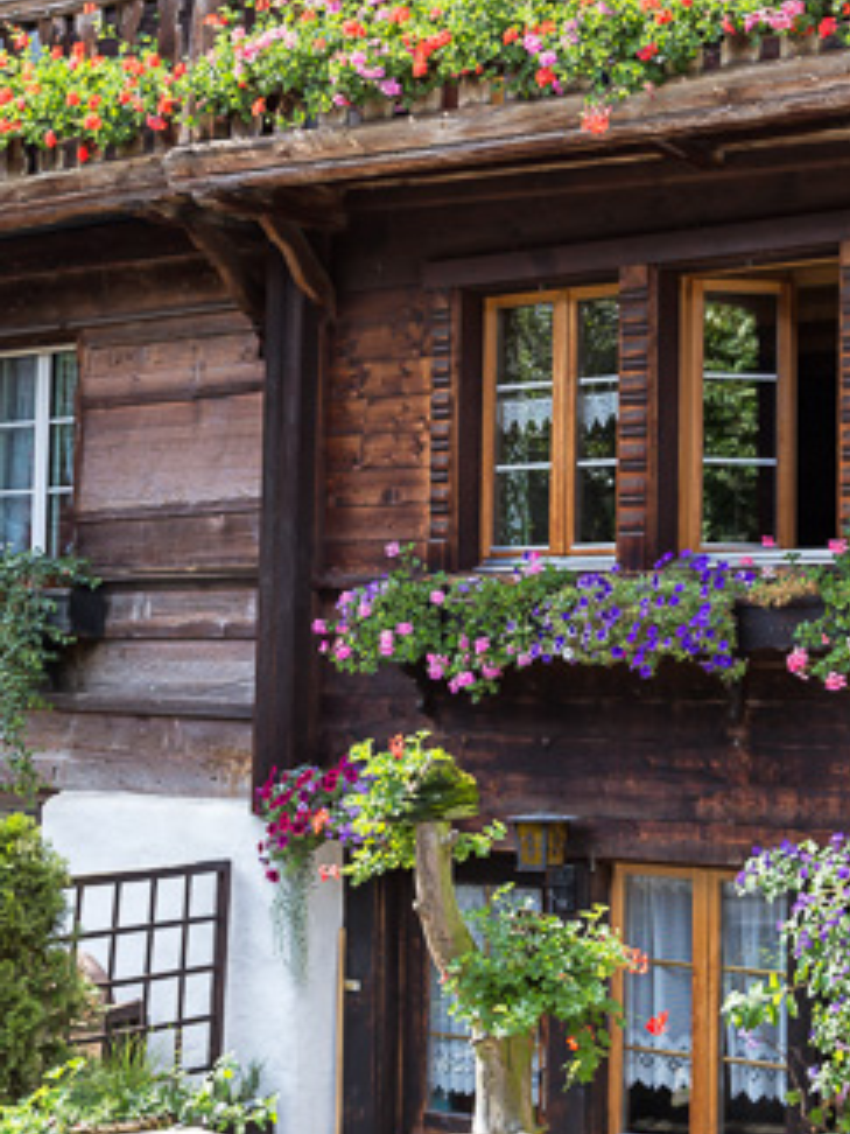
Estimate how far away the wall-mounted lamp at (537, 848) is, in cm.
969.5
